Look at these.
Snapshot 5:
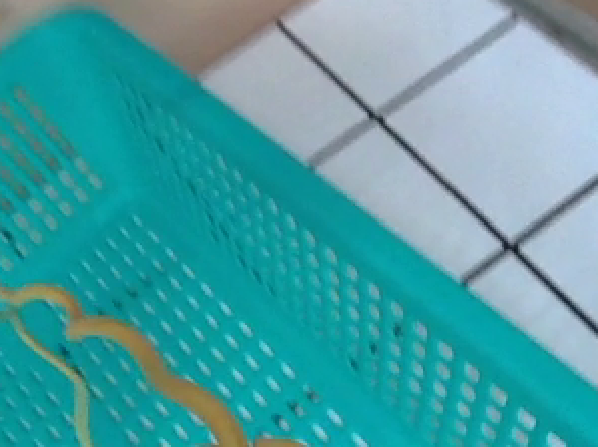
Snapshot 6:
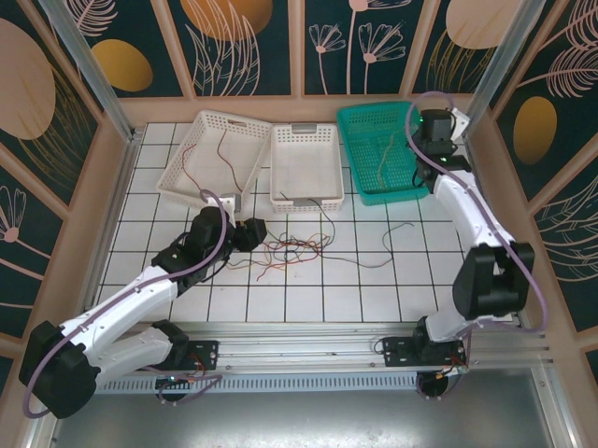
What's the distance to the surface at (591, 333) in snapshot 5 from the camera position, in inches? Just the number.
13.5
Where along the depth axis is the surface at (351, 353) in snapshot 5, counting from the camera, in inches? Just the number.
13.0
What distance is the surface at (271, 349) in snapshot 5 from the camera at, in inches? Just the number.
14.4
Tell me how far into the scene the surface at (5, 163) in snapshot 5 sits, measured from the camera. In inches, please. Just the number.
14.9
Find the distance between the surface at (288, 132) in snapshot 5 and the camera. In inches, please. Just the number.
16.8
